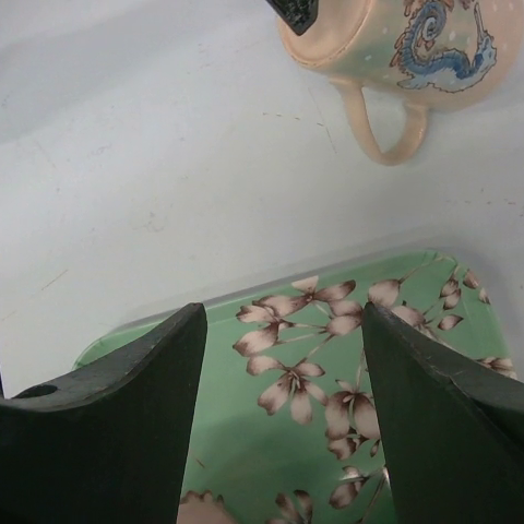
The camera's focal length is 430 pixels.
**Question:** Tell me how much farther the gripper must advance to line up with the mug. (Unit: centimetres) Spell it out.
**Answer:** Sixteen centimetres

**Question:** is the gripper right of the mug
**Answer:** No

